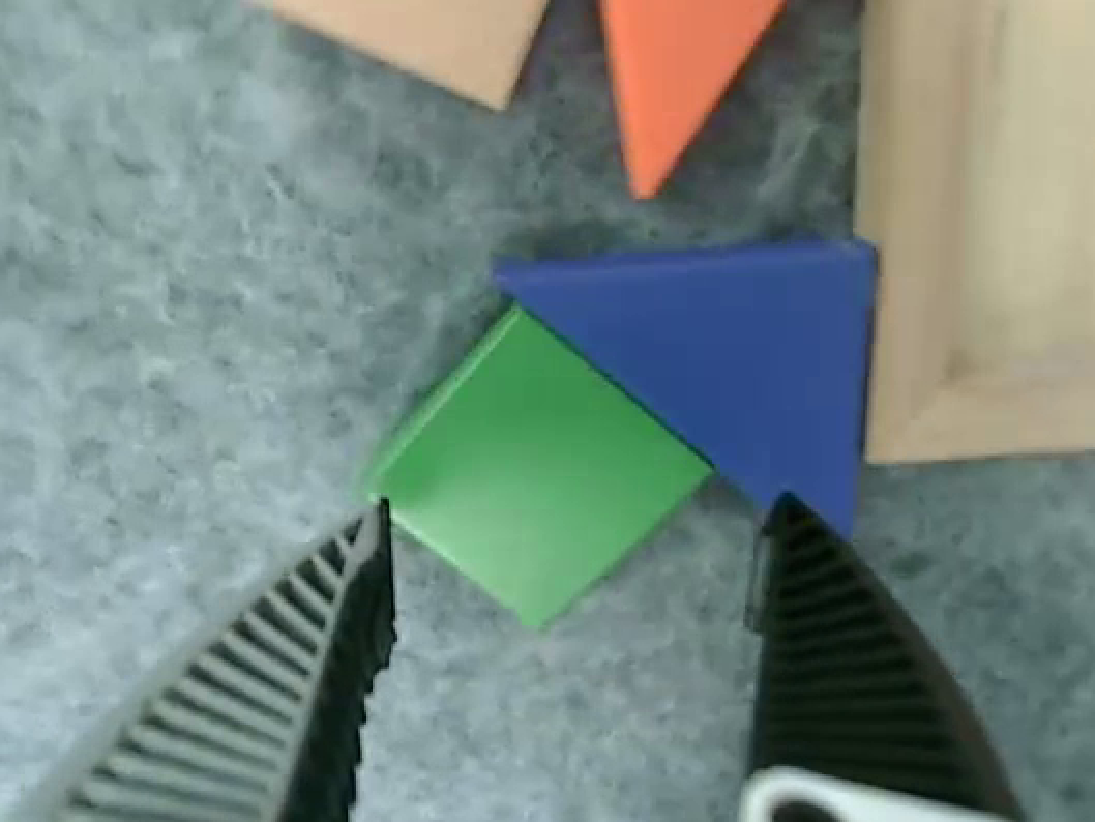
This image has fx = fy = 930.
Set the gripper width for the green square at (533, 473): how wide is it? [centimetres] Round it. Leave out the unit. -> 4
